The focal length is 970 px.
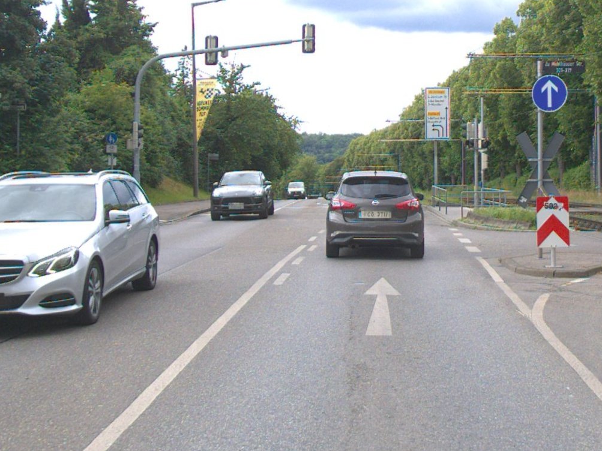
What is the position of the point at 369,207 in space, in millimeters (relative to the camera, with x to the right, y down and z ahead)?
(1161, -295, 16407)

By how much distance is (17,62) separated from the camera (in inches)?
1205

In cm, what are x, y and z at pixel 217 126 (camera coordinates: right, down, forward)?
(-603, -685, 7123)

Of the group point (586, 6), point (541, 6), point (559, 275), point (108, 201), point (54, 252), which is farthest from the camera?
point (541, 6)

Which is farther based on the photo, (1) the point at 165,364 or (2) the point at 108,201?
(2) the point at 108,201

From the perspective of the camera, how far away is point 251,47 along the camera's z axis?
1299 inches

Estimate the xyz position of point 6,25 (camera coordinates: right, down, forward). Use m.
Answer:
(-8.92, -5.82, 30.22)

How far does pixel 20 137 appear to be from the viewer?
1212 inches

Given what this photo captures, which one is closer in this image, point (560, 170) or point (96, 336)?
point (96, 336)

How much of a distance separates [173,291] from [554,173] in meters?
58.5

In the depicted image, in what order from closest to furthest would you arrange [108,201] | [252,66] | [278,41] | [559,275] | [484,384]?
1. [484,384]
2. [108,201]
3. [559,275]
4. [278,41]
5. [252,66]

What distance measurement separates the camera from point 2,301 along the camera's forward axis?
1001cm

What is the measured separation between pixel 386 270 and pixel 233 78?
5901cm

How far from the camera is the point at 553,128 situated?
65261 mm

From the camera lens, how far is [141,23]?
61.2m

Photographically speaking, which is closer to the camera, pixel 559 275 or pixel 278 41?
pixel 559 275

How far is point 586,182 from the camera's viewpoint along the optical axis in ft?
193

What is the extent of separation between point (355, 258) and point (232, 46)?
691 inches

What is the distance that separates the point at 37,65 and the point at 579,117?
35.7 m

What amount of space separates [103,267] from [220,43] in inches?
946

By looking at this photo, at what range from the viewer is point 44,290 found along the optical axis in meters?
9.95

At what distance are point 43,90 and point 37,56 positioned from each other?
244cm

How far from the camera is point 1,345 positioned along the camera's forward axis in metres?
9.25
